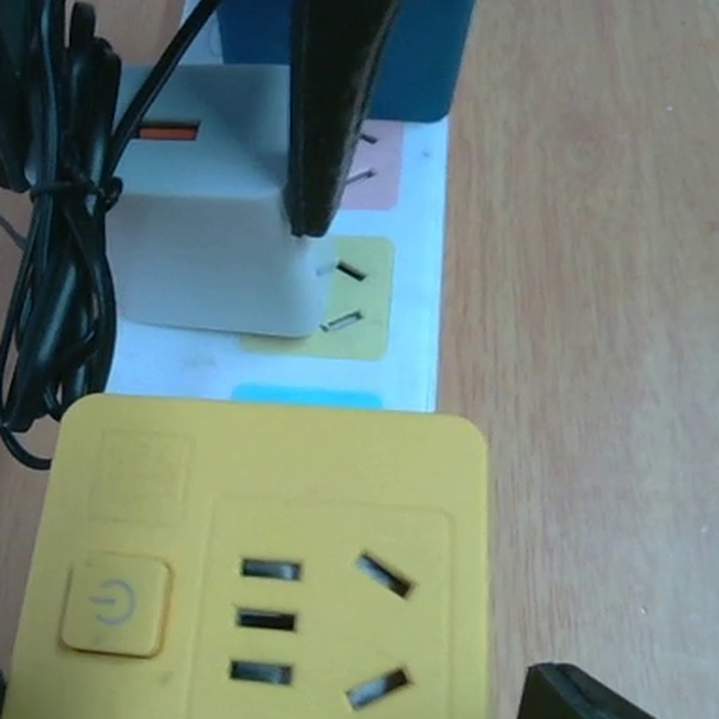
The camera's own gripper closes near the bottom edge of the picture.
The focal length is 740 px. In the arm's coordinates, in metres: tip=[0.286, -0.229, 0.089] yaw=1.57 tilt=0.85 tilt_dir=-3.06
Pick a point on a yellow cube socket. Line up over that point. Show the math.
Yellow cube socket: at (251, 626)
Where the gripper would land: (266, 703)
Error right in the image ≈ -0.001 m
Error up in the image ≈ 0.009 m
Image right, in the arm's axes = (cos(yaw), sin(yaw)) = (cos(1.57), sin(1.57)) = (0.001, 1.000)
Image up, in the arm's axes = (-sin(yaw), cos(yaw)) = (-1.000, 0.001)
Move = error right · image right + error up · image up = -0.001 · (0.001, 1.000) + 0.009 · (-1.000, 0.001) = (-0.009, -0.001) m
Goal = tip + move = (0.286, -0.229) + (-0.009, -0.001) = (0.277, -0.230) m
Distance to move = √((-0.009)² + (-0.001)²) = 0.009 m
Lined up before the move (within 0.02 m)? 0.009 < 0.02, so yes
